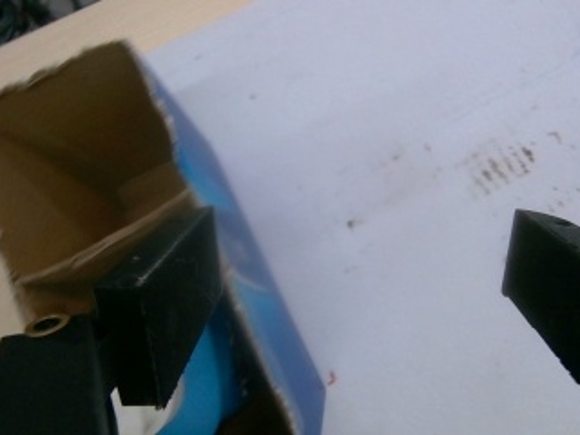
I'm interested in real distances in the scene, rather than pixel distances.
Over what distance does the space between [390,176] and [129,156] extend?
0.23 metres

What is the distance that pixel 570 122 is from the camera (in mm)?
351

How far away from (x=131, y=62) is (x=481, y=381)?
1.167 ft

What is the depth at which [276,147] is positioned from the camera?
0.38 meters

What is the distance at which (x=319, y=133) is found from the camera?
0.37m

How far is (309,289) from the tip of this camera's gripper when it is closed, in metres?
0.24

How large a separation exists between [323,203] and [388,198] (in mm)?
60

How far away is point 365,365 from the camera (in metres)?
0.34

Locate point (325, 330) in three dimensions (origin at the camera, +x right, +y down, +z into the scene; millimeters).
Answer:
(31, 99, 344)

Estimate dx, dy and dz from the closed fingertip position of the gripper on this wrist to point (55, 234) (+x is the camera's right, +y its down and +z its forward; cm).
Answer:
(-16.2, 0.3, 13.9)

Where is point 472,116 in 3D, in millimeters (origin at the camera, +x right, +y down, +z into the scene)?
(174, -96, 361)

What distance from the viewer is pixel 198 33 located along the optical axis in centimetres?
40.2

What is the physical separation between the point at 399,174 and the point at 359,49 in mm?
132

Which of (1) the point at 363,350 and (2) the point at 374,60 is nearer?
(1) the point at 363,350

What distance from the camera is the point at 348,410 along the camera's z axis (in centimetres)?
33.1

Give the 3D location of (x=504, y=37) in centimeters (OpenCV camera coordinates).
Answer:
(21.3, -17.9, 37.0)

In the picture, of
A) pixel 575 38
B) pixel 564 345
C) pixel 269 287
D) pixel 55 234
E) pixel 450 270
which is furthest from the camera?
pixel 575 38

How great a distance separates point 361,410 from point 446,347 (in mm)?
91

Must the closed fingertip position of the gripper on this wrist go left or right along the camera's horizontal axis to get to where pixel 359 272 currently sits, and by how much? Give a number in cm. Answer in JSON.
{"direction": "right", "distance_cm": 4.3}

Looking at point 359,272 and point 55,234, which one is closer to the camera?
point 55,234

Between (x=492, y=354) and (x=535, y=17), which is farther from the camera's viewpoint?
(x=535, y=17)

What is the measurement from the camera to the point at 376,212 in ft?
1.17

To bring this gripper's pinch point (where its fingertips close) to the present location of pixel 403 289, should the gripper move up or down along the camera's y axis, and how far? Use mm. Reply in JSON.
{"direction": "down", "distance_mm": 56}

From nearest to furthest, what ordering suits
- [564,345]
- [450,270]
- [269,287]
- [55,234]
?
1. [564,345]
2. [55,234]
3. [269,287]
4. [450,270]

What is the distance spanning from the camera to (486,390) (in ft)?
1.06

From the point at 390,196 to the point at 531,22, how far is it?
230 millimetres

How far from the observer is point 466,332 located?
0.33 meters
